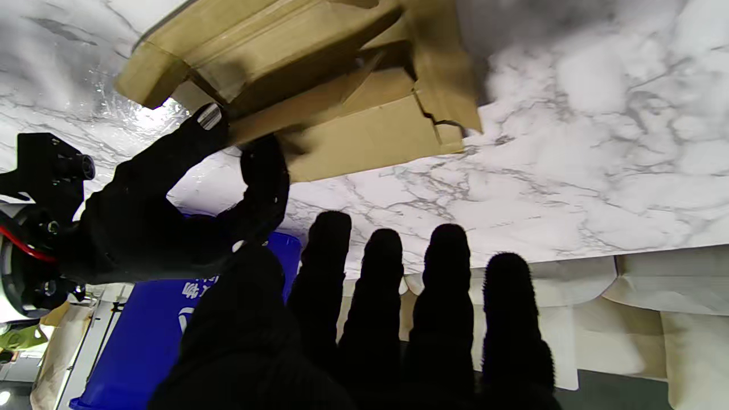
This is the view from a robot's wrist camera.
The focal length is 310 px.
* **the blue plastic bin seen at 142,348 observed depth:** 34.9 centimetres
